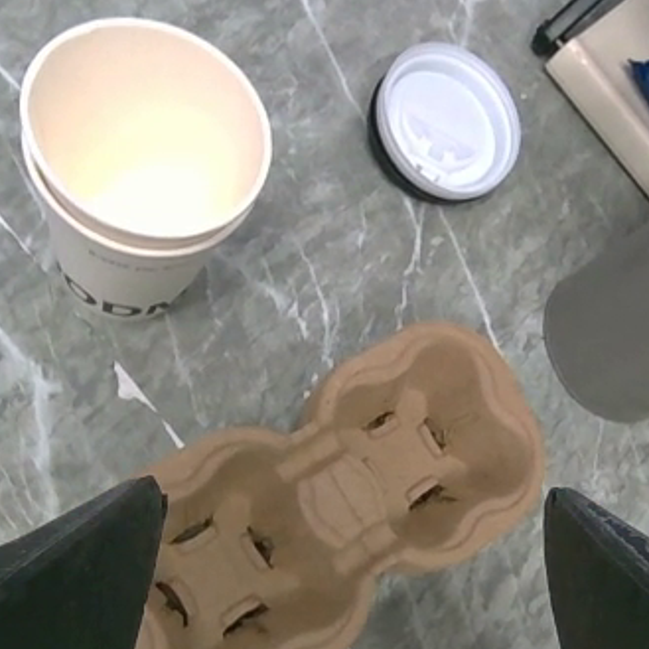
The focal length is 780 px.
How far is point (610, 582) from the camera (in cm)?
10.7
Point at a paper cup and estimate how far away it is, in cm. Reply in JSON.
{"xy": [148, 135], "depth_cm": 28.1}
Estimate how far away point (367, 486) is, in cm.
33.6
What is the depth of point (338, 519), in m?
0.327
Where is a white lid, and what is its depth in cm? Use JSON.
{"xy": [446, 111], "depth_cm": 46.4}
